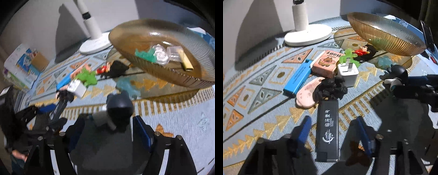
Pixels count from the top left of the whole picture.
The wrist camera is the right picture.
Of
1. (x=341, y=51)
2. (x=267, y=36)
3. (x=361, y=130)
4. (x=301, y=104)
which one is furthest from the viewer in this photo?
(x=267, y=36)

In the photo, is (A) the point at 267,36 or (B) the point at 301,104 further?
(A) the point at 267,36

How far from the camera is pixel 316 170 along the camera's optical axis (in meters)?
0.08

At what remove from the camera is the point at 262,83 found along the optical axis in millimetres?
164

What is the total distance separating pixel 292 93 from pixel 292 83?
1.7cm

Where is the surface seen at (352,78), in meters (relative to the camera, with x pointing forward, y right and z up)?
(0.135, 0.031, 0.014)

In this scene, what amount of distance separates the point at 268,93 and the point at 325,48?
0.17 metres

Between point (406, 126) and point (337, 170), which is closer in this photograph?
point (337, 170)

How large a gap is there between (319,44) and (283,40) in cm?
14.7

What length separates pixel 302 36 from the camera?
9.60 inches

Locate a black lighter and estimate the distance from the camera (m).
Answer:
(328, 130), 0.103 m

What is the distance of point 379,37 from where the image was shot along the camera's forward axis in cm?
16.0

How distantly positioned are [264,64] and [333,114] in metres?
0.22

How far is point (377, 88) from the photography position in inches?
5.96

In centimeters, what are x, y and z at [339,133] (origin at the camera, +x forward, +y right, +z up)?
(11.1, 1.2, -5.8)

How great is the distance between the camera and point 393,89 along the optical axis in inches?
4.54

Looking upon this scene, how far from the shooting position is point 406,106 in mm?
127

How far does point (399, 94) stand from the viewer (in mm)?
108
